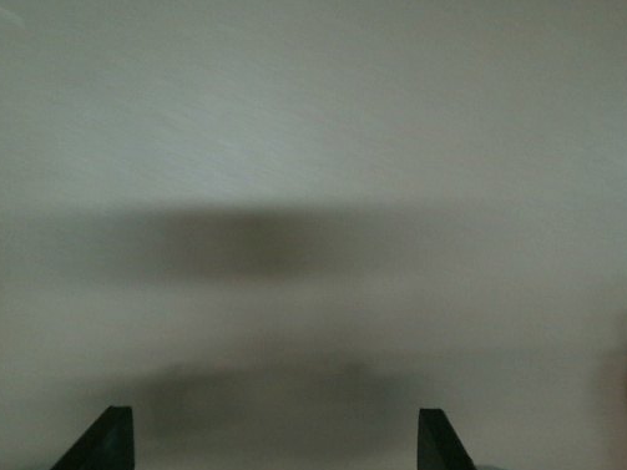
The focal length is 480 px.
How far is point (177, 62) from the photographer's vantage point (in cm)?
18.6

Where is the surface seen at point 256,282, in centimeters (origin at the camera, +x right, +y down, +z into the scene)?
(-2.3, 1.9, 19.7)

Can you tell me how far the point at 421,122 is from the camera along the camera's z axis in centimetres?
20.1

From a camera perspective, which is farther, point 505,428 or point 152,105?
point 505,428

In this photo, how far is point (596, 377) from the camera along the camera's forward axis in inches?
8.70

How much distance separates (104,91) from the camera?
0.183m

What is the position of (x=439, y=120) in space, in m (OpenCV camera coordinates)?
(0.052, -0.048, 0.202)

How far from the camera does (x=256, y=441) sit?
0.202m

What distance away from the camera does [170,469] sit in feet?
0.651

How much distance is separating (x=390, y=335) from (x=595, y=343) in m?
0.096

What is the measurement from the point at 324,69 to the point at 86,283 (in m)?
0.127

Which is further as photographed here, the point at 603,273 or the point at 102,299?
the point at 603,273

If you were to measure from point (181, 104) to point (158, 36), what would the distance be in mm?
27

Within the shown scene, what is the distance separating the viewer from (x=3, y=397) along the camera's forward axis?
187mm

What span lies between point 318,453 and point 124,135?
154mm

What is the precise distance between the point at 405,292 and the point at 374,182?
1.90 inches

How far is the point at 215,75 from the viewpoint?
0.189m

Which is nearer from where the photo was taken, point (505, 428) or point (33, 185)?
point (33, 185)

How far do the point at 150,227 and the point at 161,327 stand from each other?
4.0 centimetres

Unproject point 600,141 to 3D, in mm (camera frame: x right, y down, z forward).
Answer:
(126, -41, 212)

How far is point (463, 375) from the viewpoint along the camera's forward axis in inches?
8.35
